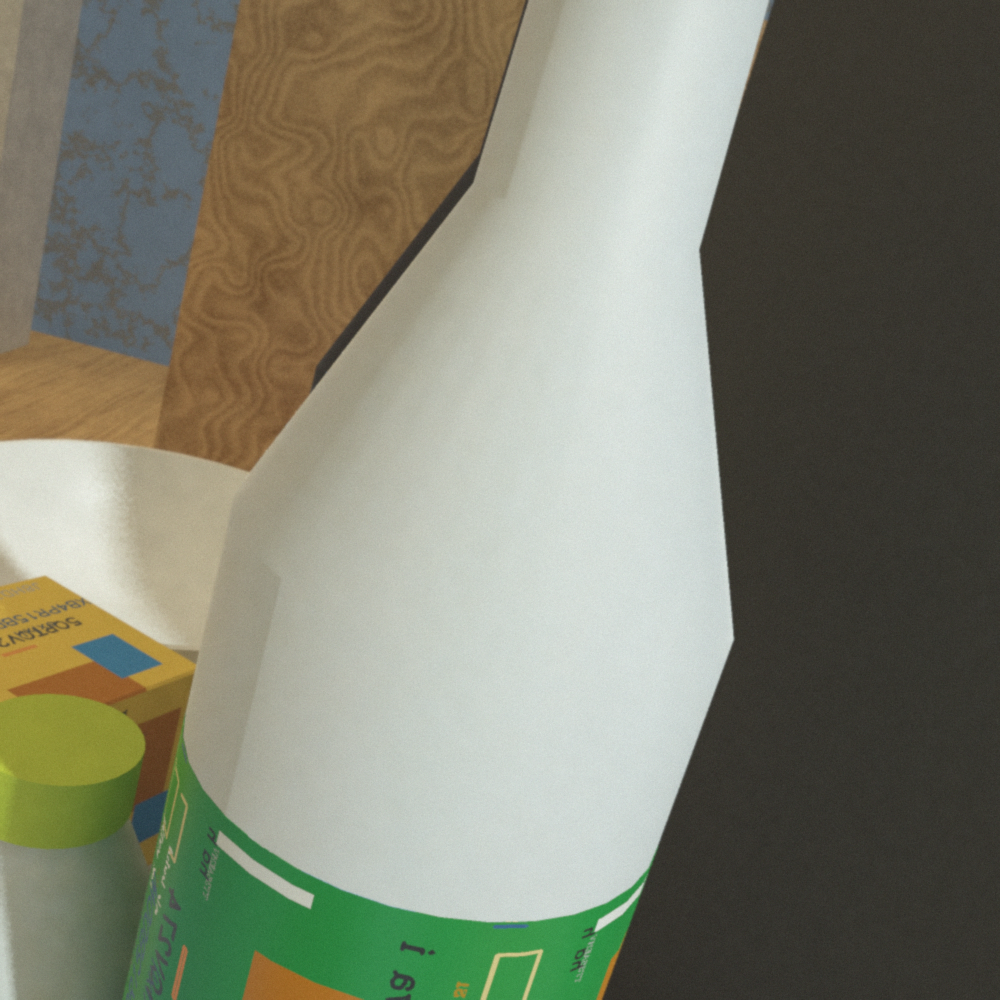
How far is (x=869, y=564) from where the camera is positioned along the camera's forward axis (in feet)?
1.011

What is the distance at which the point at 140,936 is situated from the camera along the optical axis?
7.47 inches

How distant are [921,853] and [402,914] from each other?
174mm

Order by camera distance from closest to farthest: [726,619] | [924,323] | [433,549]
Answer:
1. [433,549]
2. [726,619]
3. [924,323]

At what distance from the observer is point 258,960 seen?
164mm

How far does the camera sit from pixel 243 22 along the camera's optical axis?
765 mm

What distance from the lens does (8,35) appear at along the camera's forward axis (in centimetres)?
302.6

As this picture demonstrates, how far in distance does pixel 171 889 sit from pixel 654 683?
7.8 cm

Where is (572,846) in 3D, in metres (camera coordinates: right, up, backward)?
(0.009, -0.045, -0.160)

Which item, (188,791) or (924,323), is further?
(924,323)

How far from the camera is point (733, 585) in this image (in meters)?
0.351

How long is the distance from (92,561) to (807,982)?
35.8 centimetres

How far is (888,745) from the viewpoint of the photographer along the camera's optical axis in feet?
0.978

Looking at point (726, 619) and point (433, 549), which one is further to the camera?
point (726, 619)

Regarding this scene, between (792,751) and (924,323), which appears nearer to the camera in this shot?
(924,323)

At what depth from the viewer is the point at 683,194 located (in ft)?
0.505

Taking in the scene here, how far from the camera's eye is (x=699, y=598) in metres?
0.162

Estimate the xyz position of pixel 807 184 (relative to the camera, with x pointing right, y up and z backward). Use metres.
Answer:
(0.085, 0.087, -0.339)

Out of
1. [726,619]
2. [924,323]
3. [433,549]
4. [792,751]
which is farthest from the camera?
[792,751]

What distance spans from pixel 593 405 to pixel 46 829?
12.7 centimetres

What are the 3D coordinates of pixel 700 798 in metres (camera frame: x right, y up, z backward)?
(0.058, -0.087, -0.356)

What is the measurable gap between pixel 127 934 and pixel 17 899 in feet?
0.074

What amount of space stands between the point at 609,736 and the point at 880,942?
178mm
